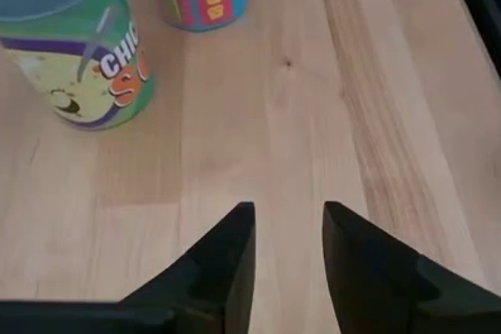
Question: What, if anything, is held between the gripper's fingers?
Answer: The gripper is not holding anything.

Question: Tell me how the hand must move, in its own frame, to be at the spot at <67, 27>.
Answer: left: 3.4 inches, up: 1.7 inches, forward: 3.3 inches

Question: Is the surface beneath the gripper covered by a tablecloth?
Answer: No, it is bare wood.

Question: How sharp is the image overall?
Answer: The image is somewhat soft and blurry.

